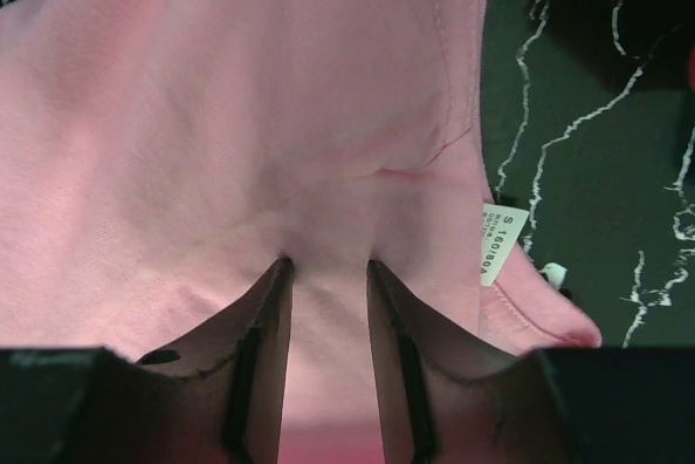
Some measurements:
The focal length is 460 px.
Imagine someone sliding the pink cloth located at (224, 96) over to the white label located at (504, 223). Right or left, in the image? right
To bring the white label located at (504, 223) over to the pink cloth located at (224, 96), does the robot need to move it down or up in the image? up
